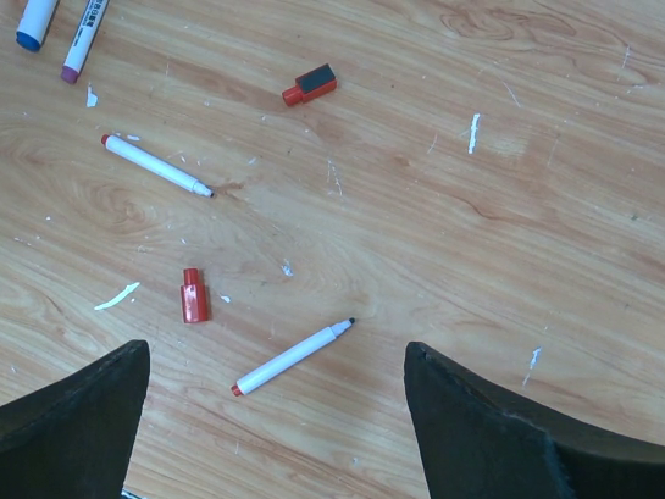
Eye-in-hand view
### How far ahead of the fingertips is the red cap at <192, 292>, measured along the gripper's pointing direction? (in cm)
10.8 cm forward.

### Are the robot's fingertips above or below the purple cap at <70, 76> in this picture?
The robot's fingertips appear below the purple cap at <70, 76> in the picture.

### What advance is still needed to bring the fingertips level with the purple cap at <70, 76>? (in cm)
23.2 cm ahead.

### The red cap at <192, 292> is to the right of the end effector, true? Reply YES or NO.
NO

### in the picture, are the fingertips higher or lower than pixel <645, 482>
The fingertips are higher in the picture.

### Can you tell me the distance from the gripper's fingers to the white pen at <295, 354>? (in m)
My estimate: 0.141 m.

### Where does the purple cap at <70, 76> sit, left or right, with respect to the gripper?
Left, no doubt.

